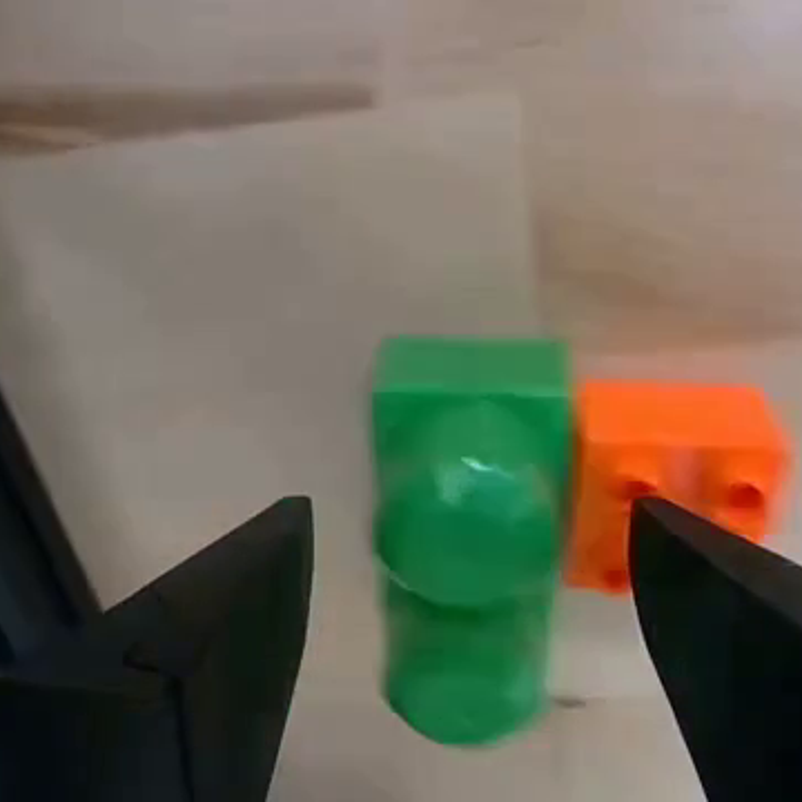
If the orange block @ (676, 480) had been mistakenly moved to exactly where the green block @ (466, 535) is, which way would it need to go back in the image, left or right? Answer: Right
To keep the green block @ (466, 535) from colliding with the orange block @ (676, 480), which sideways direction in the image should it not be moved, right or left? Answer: Right
